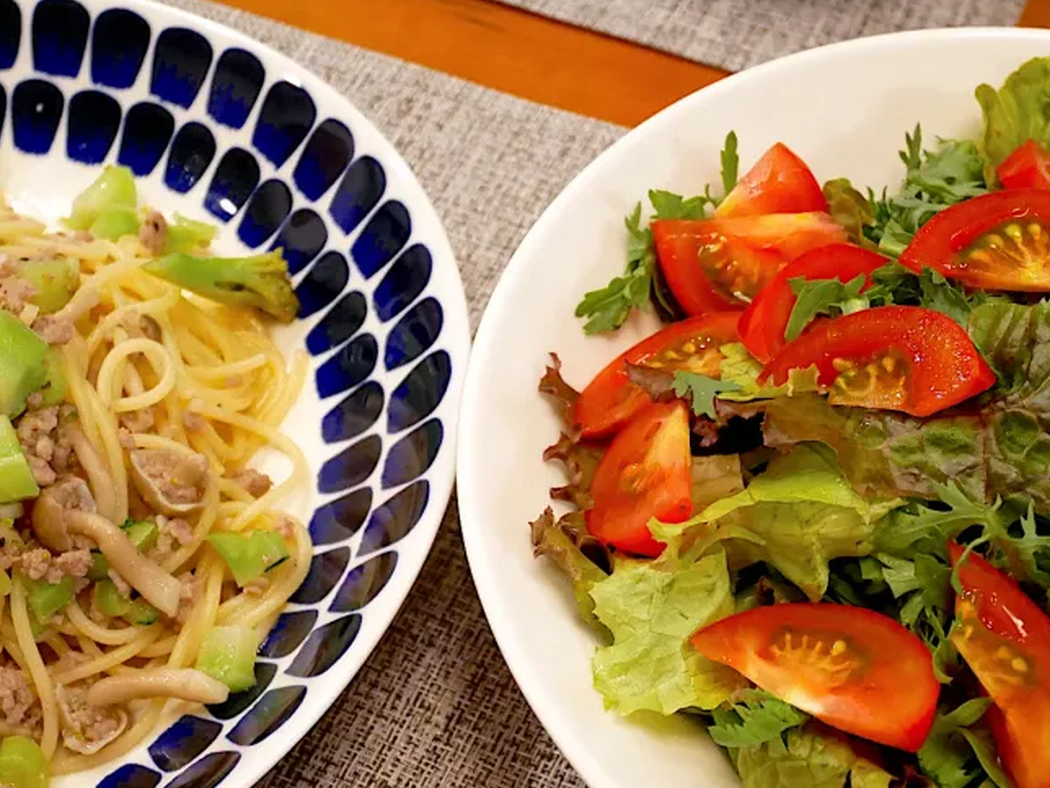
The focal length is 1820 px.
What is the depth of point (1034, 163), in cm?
48.0
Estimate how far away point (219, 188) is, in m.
0.585
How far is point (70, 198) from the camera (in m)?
0.591
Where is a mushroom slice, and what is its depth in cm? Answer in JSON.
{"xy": [113, 544], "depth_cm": 49.1}
